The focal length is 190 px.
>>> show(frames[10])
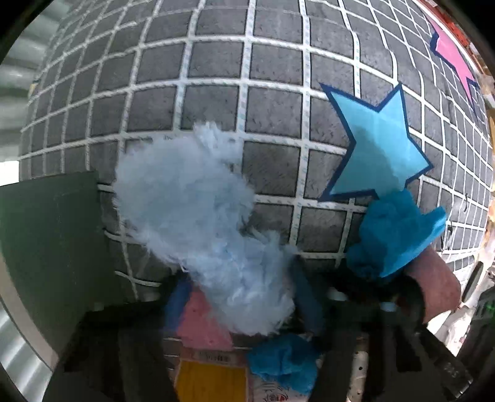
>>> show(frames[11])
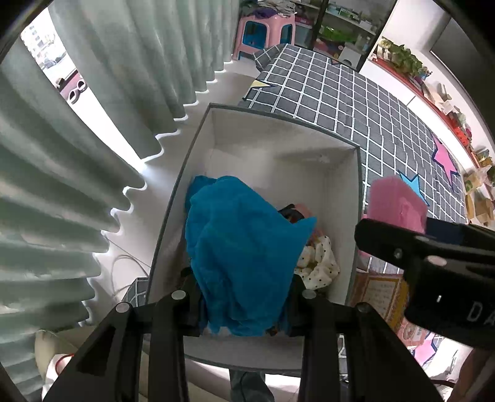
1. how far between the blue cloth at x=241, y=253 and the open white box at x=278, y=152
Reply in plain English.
The actual distance between the blue cloth at x=241, y=253 and the open white box at x=278, y=152 is close to 23.5 cm.
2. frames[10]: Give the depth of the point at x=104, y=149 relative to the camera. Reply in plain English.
In camera coordinates, the point at x=104, y=149 has a depth of 12.8 cm.
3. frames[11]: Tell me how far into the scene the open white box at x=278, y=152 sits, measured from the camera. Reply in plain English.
The distance from the camera to the open white box at x=278, y=152 is 27.6 cm.
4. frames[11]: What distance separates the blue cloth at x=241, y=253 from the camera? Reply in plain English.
The distance from the camera to the blue cloth at x=241, y=253 is 7.5 cm.
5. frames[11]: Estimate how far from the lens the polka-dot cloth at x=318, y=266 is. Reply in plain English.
The estimated depth of the polka-dot cloth at x=318, y=266 from the camera is 19.9 cm.
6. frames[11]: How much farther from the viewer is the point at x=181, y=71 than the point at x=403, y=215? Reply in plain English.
Relative to the camera, the point at x=181, y=71 is deeper than the point at x=403, y=215 by 61.0 cm.
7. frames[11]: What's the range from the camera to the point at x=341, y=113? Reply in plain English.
Looking through the camera, the point at x=341, y=113 is about 33.0 cm away.
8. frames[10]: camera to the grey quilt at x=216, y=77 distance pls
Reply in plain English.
The depth of the grey quilt at x=216, y=77 is 12.2 cm.
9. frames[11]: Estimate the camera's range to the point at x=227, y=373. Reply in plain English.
The point at x=227, y=373 is at a depth of 63.7 cm.
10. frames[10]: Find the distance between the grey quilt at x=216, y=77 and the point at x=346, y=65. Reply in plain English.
A straight line from the grey quilt at x=216, y=77 to the point at x=346, y=65 would be 12.0 cm long.
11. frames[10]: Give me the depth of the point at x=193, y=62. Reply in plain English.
Seen from the camera, the point at x=193, y=62 lies at a depth of 11.8 cm.
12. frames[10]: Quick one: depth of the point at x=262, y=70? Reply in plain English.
The range from the camera to the point at x=262, y=70 is 12.1 cm.
